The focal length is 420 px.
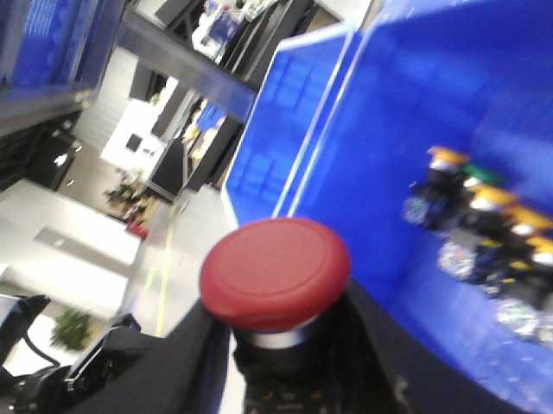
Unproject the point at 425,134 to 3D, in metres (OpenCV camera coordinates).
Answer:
(0.163, -0.068, 0.459)

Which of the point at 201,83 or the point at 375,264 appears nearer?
the point at 375,264

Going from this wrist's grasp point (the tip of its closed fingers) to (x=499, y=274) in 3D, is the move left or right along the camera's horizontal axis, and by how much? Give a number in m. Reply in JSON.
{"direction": "right", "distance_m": 0.181}

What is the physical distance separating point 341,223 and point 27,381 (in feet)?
1.036

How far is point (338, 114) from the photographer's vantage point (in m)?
0.434

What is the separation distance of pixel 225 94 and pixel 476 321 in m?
0.688

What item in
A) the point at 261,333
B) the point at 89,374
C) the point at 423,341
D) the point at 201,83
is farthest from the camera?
the point at 201,83

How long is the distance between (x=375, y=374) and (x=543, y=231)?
1.073 ft

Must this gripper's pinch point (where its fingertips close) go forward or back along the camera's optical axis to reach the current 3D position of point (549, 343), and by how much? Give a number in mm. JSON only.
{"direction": "forward", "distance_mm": 180}

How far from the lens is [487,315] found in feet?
1.236

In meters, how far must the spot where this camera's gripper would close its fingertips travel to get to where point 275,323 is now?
0.033

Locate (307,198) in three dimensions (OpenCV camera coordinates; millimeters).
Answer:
(35, 2, 453)

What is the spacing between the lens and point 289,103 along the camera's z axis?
0.897 meters

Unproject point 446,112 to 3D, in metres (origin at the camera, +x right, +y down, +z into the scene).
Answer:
(0.184, -0.090, 0.457)

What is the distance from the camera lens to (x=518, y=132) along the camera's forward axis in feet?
1.351

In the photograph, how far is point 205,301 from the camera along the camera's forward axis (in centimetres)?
9.3

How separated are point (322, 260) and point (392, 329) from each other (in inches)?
0.77

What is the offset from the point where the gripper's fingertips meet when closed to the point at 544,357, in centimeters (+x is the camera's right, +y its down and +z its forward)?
(19.9, 8.8, 20.3)

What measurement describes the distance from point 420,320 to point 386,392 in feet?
1.384

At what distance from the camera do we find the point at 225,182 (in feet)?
3.038

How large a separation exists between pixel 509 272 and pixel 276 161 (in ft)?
2.039

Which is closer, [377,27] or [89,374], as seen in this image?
[89,374]

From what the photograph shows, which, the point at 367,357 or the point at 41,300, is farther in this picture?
the point at 41,300

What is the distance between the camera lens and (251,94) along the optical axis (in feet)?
3.030

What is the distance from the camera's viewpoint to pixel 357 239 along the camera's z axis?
1.563 feet

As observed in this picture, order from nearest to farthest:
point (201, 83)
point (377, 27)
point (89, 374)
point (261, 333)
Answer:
point (261, 333), point (89, 374), point (377, 27), point (201, 83)

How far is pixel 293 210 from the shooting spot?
0.458m
